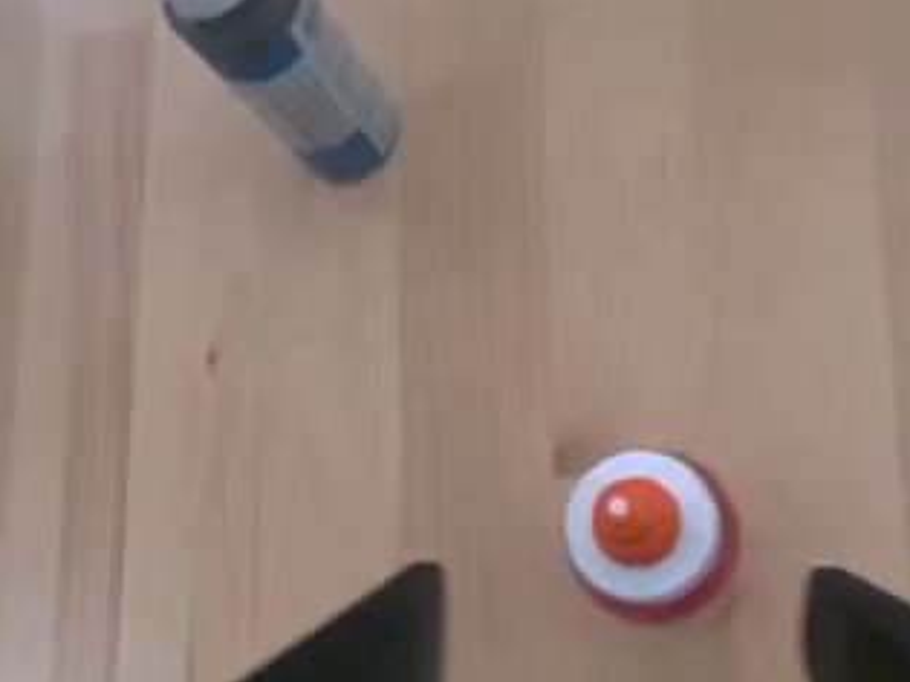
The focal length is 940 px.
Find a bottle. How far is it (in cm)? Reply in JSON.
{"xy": [247, 18], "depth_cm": 22.8}
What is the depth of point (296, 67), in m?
0.248
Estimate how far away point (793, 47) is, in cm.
27.7
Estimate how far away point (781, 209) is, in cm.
26.9
